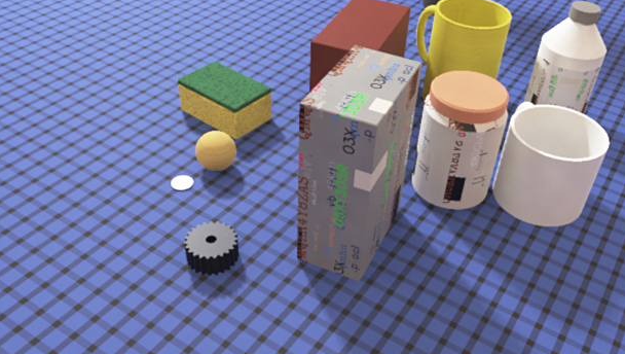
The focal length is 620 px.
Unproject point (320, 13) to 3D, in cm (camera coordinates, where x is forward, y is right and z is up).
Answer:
(92.5, 1.2, 24.3)

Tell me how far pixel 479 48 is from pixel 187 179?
1.116 feet

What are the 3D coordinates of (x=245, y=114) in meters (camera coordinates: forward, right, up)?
(0.663, -0.071, 0.066)

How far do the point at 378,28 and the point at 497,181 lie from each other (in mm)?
217

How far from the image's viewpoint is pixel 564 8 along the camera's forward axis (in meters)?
0.977

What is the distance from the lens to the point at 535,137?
2.034 feet

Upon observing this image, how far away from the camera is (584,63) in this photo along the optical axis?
638mm

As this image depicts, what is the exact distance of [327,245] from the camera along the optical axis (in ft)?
1.680

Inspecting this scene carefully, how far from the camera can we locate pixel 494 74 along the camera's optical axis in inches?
27.67

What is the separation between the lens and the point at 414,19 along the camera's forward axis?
924 mm

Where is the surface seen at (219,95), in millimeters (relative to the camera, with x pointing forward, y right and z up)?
(665, -99, 87)

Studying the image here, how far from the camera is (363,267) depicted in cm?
51.7

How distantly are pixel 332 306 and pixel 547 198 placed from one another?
0.225 metres

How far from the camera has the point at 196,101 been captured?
26.91 inches

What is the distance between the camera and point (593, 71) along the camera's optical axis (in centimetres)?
64.9
